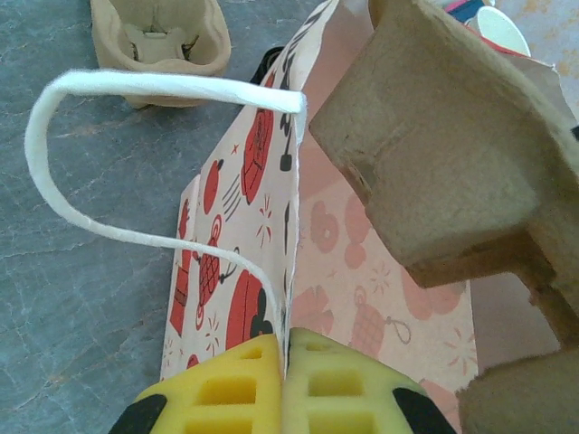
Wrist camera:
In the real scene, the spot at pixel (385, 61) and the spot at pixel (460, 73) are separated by 0.022 m, point to point.
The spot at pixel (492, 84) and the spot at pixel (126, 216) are 0.308 m apart.
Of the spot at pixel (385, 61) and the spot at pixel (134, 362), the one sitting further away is the spot at pixel (134, 362).
